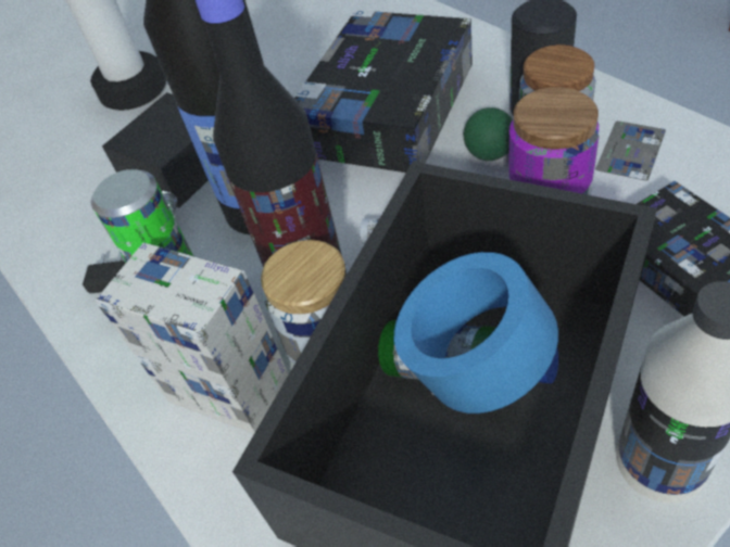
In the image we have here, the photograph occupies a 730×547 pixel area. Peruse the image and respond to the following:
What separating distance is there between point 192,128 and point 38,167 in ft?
1.100

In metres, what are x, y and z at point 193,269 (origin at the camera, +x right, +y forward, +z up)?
(-0.125, 0.508, 0.003)

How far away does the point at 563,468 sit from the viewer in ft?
1.714

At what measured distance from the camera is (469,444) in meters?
0.545

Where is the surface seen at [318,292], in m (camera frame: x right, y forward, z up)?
(-0.036, 0.541, -0.015)

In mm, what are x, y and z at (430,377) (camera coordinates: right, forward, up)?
(43, 453, -68)

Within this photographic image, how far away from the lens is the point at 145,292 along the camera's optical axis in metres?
0.501

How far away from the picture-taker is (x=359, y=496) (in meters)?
0.531

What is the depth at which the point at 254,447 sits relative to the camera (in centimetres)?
44.0

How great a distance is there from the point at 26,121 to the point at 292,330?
602 mm

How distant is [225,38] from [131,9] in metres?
0.733

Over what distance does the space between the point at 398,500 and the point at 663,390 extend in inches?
8.57

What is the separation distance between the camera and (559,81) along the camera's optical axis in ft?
2.070

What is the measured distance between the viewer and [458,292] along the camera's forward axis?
51.5cm

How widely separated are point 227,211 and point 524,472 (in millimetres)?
393

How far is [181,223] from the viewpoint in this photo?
0.763 metres

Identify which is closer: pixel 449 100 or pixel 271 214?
pixel 271 214

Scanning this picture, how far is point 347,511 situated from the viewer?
0.405 meters

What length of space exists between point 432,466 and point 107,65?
663mm

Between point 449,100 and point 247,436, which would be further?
point 449,100
